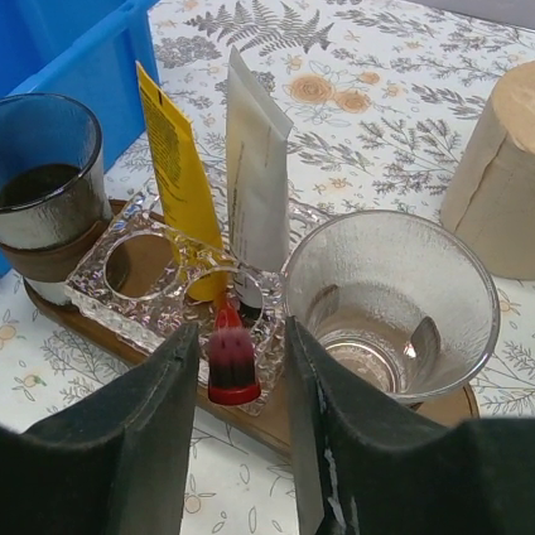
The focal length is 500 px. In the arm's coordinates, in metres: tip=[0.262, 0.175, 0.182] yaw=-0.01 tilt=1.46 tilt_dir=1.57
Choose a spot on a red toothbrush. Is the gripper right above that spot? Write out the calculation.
Red toothbrush: pixel (235, 385)
Spot straight below the gripper: (256, 463)
Error right in the picture ≈ -0.001 m
Error up in the picture ≈ -0.019 m (as if seen from straight overhead; perspective puts the point's pixel above the landing spot)
Picture right, in the arm's axes = (cos(yaw), sin(yaw)) = (cos(-0.01), sin(-0.01)) = (1.000, -0.010)
Picture up, in the arm's axes = (-sin(yaw), cos(yaw)) = (0.010, 1.000)
Move = error right × picture right + error up × picture up = -0.001 × (1.000, -0.010) + (-0.019) × (0.010, 1.000) = (-0.001, -0.019) m
Goal = tip + move = (0.262, 0.175) + (-0.001, -0.019) = (0.261, 0.156) m
Distance to move = √((-0.001)² + (-0.019)²) = 0.019 m
Lined up (within 0.02 m)? 0.019 < 0.02, so yes
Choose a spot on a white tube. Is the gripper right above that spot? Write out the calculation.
White tube: pixel (258, 125)
Spot straight below the gripper: (256, 463)
Error right in the picture ≈ 0.005 m
Error up in the picture ≈ 0.077 m
Picture right, in the arm's axes = (cos(yaw), sin(yaw)) = (cos(-0.01), sin(-0.01)) = (1.000, -0.010)
Picture up, in the arm's axes = (-sin(yaw), cos(yaw)) = (0.010, 1.000)
Move = error right × picture right + error up × picture up = 0.005 × (1.000, -0.010) + 0.077 × (0.010, 1.000) = (0.006, 0.077) m
Goal = tip + move = (0.262, 0.175) + (0.006, 0.077) = (0.268, 0.252) m
Distance to move = √(0.006² + 0.077²) = 0.077 m
Lined up (within 0.02 m)? 0.077 ≥ 0.02, so no
